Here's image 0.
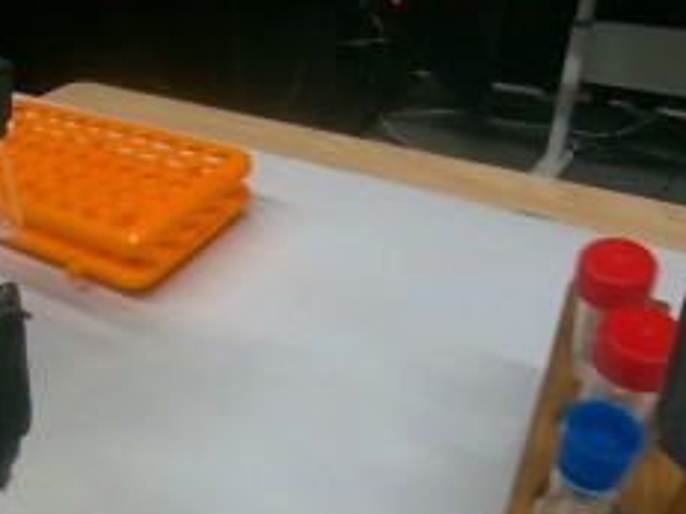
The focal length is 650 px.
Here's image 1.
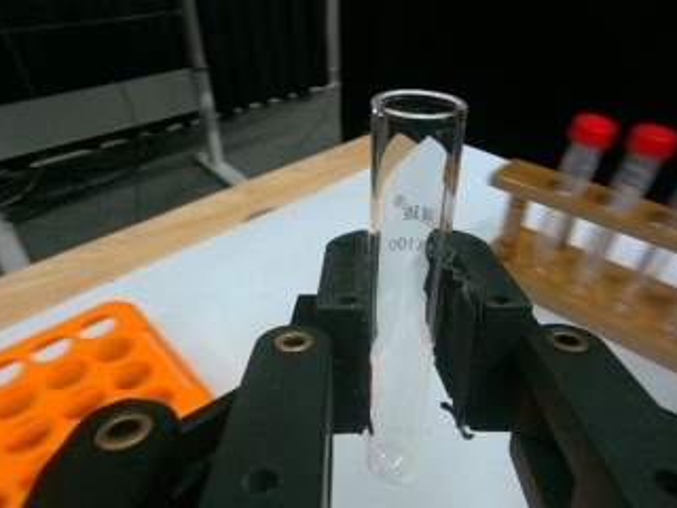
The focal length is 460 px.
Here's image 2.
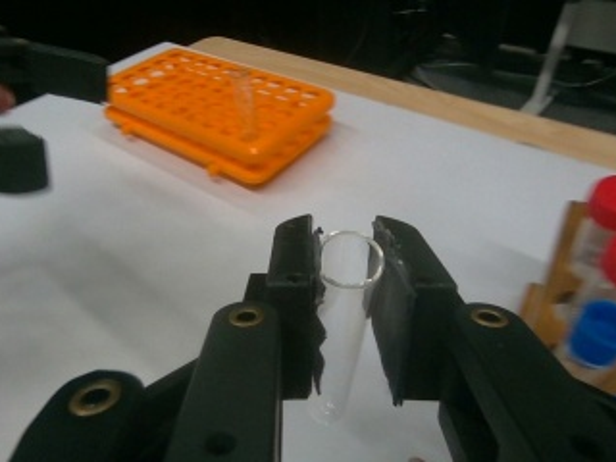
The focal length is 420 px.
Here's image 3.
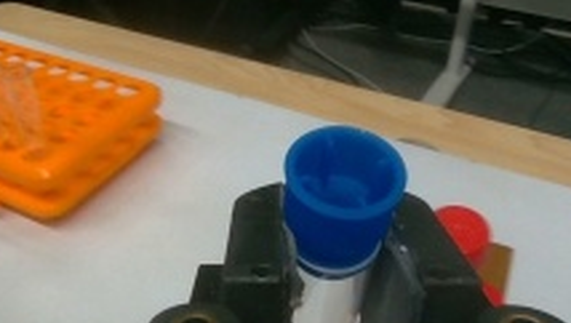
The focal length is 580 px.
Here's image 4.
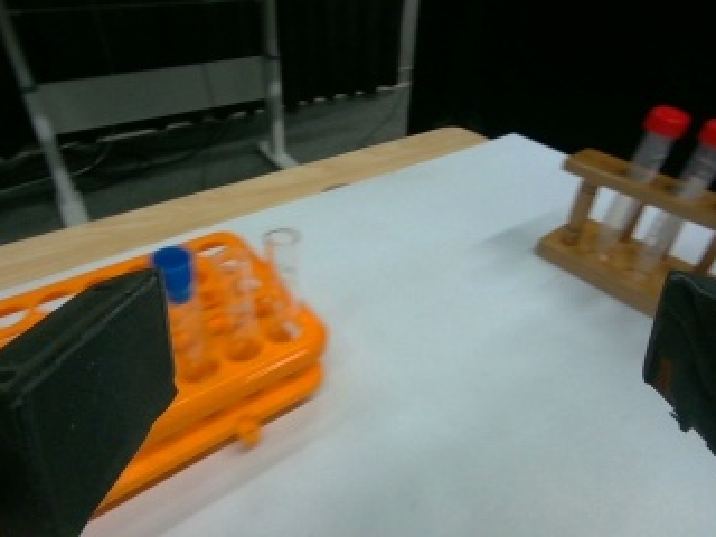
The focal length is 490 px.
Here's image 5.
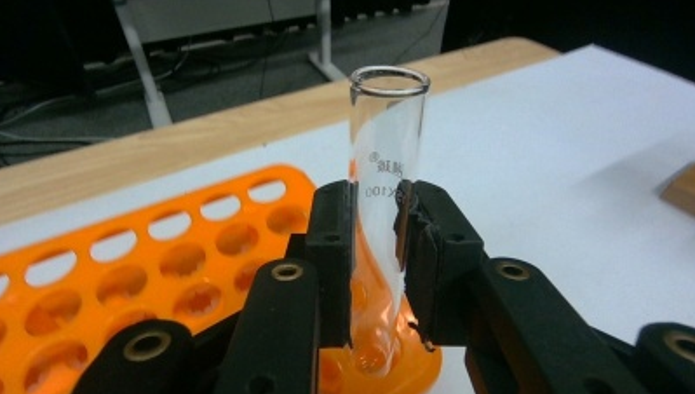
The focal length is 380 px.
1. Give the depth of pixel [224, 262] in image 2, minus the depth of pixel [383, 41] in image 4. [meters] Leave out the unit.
-2.115
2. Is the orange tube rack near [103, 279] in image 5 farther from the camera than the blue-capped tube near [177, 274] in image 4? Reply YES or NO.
NO
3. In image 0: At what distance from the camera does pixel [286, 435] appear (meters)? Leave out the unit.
0.299
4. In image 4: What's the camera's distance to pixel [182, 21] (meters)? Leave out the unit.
1.801
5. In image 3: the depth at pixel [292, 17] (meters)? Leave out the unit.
1.986
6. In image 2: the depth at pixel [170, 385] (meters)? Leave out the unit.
0.065
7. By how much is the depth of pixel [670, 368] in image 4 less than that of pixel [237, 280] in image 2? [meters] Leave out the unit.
0.225
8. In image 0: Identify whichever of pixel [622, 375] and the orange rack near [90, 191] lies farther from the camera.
orange rack near [90, 191]
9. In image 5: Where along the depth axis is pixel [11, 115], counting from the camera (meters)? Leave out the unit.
1.431
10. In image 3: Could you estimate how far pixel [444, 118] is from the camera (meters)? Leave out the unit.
0.519
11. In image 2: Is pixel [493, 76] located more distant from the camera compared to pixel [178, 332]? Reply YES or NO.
YES
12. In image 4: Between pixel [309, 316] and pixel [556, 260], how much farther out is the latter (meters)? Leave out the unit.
0.125
